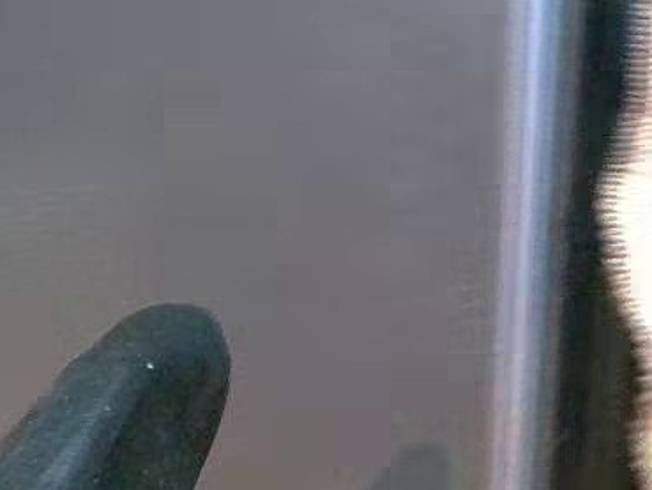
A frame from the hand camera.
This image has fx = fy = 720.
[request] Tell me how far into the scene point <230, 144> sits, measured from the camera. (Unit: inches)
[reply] 5.8 in
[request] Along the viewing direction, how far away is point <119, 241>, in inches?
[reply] 6.2 in
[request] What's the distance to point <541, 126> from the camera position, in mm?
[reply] 143 mm
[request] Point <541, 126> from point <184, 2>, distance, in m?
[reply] 0.073 m
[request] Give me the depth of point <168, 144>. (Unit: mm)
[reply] 148 mm
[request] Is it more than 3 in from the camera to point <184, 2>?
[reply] Yes
